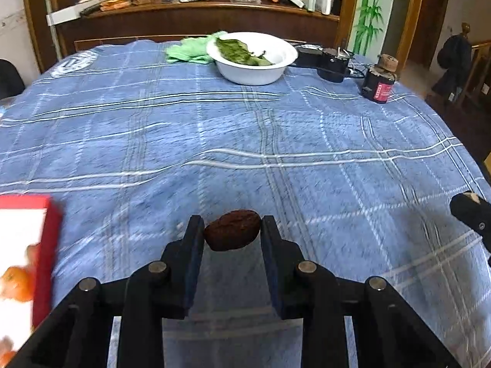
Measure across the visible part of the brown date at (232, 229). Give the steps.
True size ~ 1.8 cm
Edge pixels: (227, 212), (239, 249)
Size in the image = sqrt((239 - 227)**2 + (249 - 212)**2) = 39 px
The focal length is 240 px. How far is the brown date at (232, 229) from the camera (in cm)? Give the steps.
Depth = focal length * true size / size in the image = 240 * 1.8 / 39 = 11.1 cm
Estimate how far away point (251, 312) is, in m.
0.14
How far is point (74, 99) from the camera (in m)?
0.32
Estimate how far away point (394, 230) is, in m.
0.18
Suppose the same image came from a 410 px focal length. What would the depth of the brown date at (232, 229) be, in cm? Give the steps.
Depth = focal length * true size / size in the image = 410 * 1.8 / 39 = 18.9 cm
